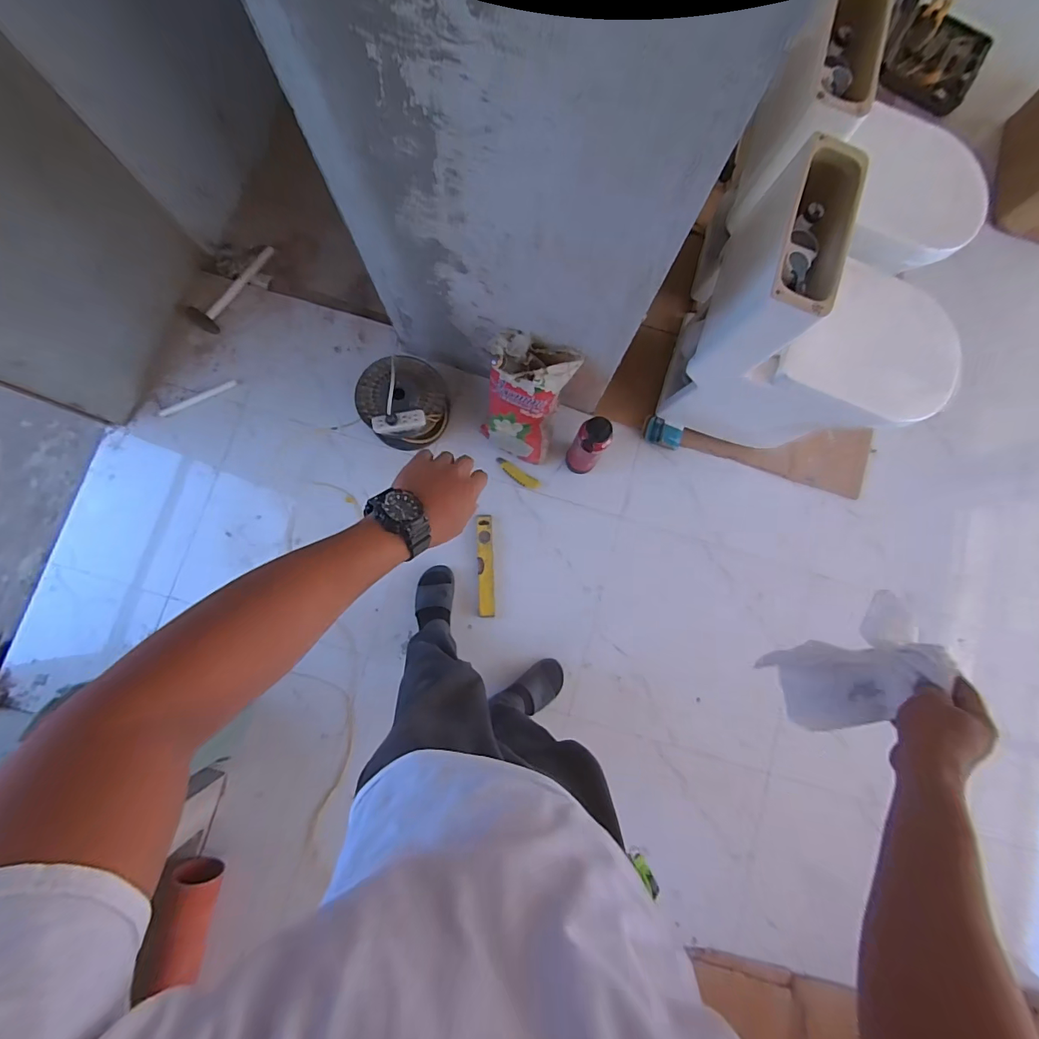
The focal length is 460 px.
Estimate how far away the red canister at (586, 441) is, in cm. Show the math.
Opposite edges: (607, 418), (570, 471)
Physical size parallel to the image plane ~ 17.7 cm
Size in pixels = sqrt((607 - 570)**2 + (471 - 418)**2) = 65 px
Distance from the camera = focal length * physical size / size in pixels = 460 * 17.7 / 65 = 125.3 cm
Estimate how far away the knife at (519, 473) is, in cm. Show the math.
Opposite edges: (496, 460), (538, 488)
Physical size parallel to the image plane ~ 15.3 cm
Size in pixels = sqrt((538 - 496)**2 + (488 - 460)**2) = 50 px
Distance from the camera = focal length * physical size / size in pixels = 460 * 15.3 / 50 = 140.8 cm
